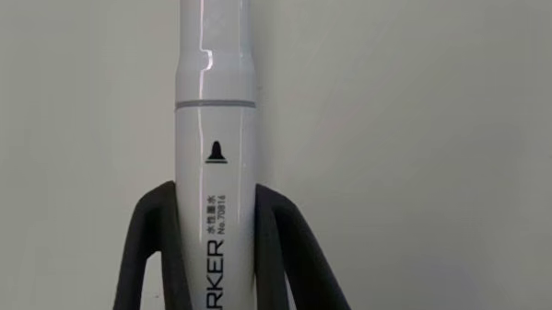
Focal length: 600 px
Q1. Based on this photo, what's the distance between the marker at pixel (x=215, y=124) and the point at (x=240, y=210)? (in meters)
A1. 0.018 meters

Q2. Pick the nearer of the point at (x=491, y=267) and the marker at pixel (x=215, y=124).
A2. the marker at pixel (x=215, y=124)

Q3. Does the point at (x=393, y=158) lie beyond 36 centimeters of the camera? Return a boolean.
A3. false

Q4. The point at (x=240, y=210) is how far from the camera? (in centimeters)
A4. 12.0 centimeters

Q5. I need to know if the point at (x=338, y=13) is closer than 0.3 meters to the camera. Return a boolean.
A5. true

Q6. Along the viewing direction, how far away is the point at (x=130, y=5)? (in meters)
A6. 0.167 meters

